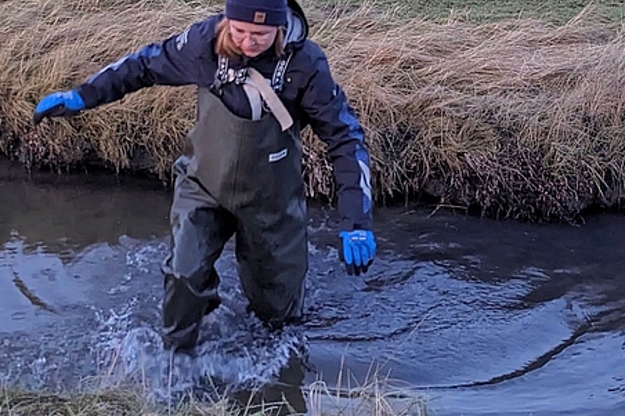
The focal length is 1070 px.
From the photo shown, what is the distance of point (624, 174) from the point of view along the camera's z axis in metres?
6.23

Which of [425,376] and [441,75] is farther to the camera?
[441,75]

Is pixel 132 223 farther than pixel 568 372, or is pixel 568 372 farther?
pixel 132 223

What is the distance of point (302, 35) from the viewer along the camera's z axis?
4.10m

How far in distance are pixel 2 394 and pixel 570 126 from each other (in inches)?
149

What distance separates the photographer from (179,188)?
443cm

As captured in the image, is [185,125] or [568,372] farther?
[185,125]

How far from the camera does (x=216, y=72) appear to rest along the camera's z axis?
409 cm

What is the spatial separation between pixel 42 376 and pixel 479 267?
2.39m

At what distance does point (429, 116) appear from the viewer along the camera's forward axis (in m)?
6.35

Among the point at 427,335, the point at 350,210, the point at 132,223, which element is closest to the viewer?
the point at 350,210

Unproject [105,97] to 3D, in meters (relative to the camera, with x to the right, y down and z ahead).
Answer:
(-0.83, -0.44, 4.29)

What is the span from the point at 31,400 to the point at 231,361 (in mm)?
1275

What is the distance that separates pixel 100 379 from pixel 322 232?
214 cm

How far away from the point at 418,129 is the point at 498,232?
2.60 feet

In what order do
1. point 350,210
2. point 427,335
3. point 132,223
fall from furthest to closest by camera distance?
point 132,223, point 427,335, point 350,210

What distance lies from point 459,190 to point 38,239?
2424 mm

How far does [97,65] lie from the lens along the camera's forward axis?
265 inches

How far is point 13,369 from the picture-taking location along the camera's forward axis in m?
4.66

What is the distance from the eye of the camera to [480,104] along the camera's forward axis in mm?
6372

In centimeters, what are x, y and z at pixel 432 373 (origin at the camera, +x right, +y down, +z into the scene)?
(54, 74, 478)

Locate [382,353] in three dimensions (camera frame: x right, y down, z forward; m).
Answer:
(0.32, 0.67, 4.94)

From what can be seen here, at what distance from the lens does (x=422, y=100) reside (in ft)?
21.0
